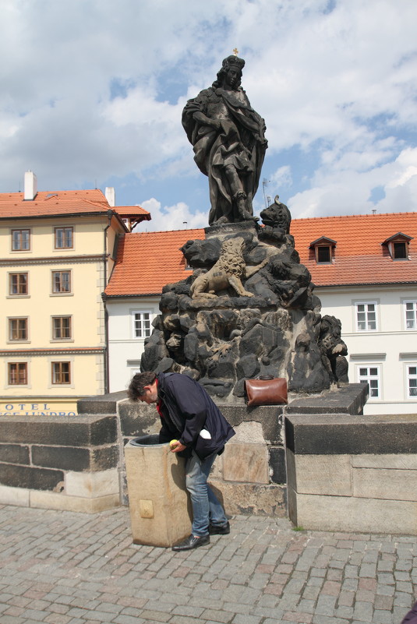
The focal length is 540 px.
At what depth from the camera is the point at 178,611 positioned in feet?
9.50

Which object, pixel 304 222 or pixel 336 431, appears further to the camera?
pixel 304 222

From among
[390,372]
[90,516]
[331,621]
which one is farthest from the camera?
[390,372]

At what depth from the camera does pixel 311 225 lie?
84.0ft

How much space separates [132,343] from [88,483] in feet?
64.5

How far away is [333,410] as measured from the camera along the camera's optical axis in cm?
446

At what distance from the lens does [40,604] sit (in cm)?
305

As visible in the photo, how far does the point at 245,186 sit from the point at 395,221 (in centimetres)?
1942

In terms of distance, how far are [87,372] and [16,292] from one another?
5.37 meters

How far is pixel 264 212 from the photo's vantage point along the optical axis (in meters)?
6.87

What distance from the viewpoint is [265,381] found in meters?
4.60

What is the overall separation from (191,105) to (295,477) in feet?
17.3

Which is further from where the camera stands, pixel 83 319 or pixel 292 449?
pixel 83 319

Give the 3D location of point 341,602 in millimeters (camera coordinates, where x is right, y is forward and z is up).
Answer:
(708, 2895, -1545)

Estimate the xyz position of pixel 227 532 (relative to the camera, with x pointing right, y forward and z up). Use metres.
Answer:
(0.14, 3.97, -1.61)

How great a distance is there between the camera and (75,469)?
475cm

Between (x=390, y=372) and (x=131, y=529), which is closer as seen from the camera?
(x=131, y=529)

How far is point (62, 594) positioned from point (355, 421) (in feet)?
7.27

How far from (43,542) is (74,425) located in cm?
104

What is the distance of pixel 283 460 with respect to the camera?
4.46 meters

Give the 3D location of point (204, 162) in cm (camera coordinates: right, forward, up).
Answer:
(-5, 755, 208)

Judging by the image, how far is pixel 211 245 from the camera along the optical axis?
21.9ft

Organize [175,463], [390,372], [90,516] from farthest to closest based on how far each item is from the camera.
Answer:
[390,372] → [90,516] → [175,463]
